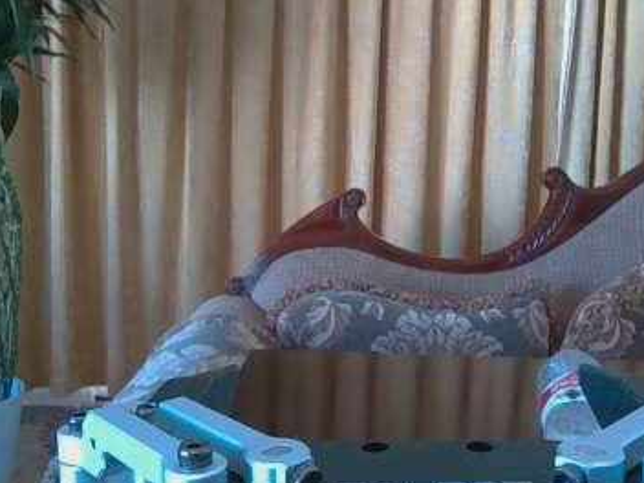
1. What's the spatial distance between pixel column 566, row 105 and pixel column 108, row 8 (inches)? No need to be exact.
My estimate is 63 inches.
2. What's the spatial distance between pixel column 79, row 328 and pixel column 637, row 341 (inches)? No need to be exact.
My estimate is 74 inches.
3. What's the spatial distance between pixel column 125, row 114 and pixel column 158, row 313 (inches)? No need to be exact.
My estimate is 28 inches.
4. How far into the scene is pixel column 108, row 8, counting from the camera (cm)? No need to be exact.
Approximately 247 centimeters.
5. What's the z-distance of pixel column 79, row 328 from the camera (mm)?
The depth is 2629 millimeters.
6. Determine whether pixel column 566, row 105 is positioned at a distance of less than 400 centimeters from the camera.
yes
